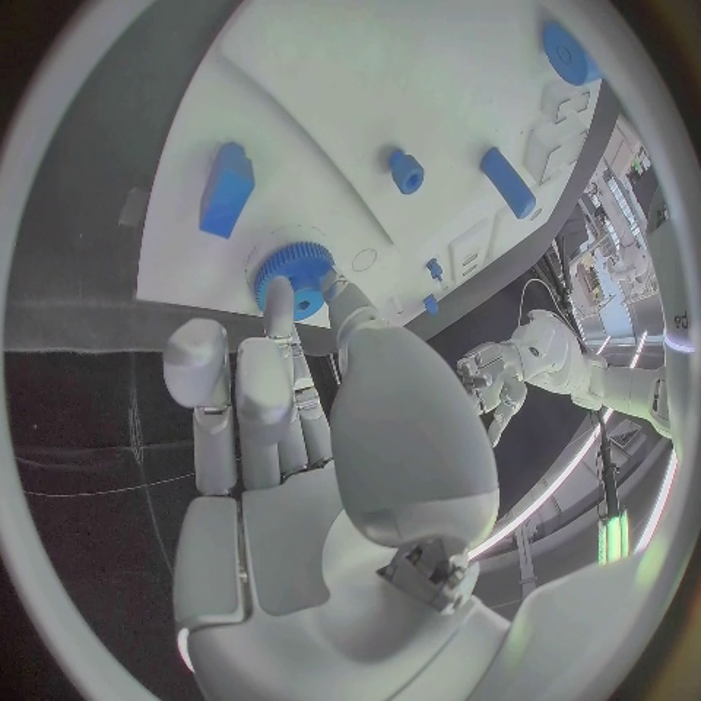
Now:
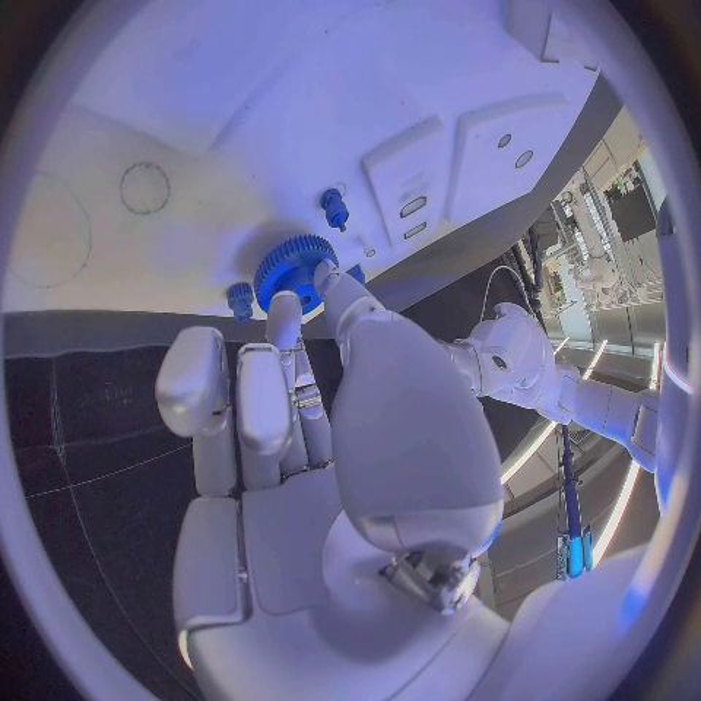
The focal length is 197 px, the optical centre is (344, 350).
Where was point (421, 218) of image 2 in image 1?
[474, 263]
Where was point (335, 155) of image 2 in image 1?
[439, 245]
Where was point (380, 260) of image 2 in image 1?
[447, 290]
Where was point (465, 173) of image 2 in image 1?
[499, 235]
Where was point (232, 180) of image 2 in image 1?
[398, 259]
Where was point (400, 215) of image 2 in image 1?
[463, 265]
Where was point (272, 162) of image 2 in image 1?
[415, 251]
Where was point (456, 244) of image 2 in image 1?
[494, 269]
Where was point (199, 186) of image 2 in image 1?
[384, 261]
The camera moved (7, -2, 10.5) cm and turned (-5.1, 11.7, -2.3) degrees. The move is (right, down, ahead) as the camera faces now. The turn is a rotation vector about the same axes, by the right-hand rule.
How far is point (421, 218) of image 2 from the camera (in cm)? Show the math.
In image 1: (474, 263)
Lens distortion: too large to triangulate
Depth ≈ 15.4 cm
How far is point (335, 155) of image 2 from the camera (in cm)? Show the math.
In image 1: (439, 245)
Lens distortion: too large to triangulate
Depth ≈ 8.3 cm
